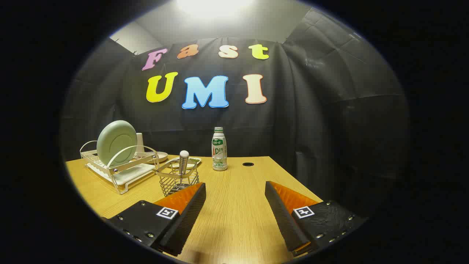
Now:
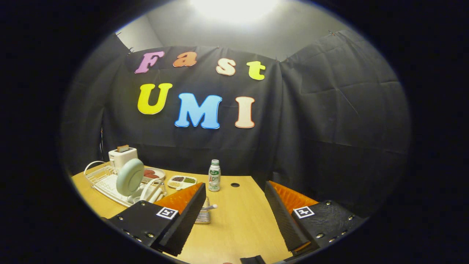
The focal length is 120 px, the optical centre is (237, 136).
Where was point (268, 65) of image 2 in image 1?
[270, 47]
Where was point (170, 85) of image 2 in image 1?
[176, 73]
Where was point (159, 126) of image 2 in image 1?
[167, 111]
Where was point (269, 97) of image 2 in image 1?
[278, 74]
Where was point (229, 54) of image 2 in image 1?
[230, 41]
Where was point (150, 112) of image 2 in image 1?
[158, 100]
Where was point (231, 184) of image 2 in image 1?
[242, 164]
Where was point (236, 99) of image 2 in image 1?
[243, 77]
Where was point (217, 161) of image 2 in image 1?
[220, 128]
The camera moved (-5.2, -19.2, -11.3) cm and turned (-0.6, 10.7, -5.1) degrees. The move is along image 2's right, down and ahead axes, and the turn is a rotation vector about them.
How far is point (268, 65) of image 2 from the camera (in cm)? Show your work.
Match in image 1: (270, 47)
Lens distortion: too large to triangulate
Depth by eye ≈ 101.0 cm
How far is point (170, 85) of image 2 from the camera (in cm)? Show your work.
Match in image 1: (176, 73)
Lens distortion: too large to triangulate
Depth by eye ≈ 79.8 cm
